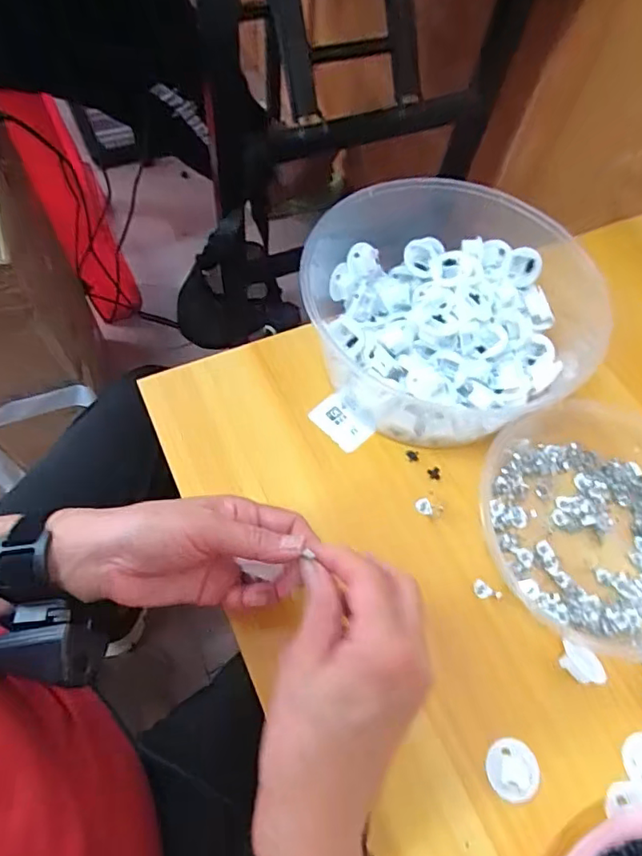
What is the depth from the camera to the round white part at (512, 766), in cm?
33.7
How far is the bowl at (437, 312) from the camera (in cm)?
44.8
